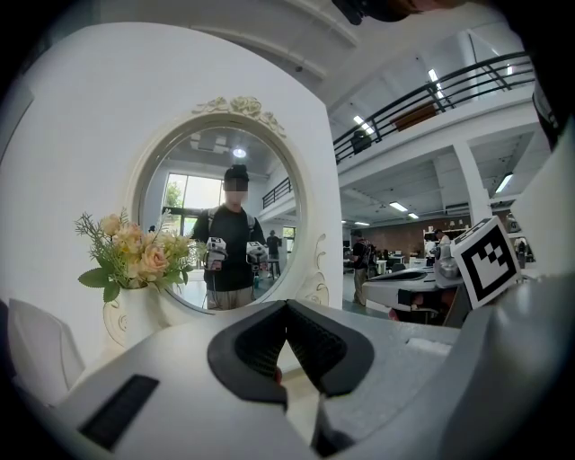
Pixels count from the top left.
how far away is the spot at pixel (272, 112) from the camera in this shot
I'd estimate 407 mm.
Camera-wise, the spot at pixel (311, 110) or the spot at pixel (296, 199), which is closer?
The closer one is the spot at pixel (296, 199).
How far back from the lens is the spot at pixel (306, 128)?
Estimated at 512 mm.
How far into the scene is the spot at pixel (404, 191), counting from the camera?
Close to 2975 mm.
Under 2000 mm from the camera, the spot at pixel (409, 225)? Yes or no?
no
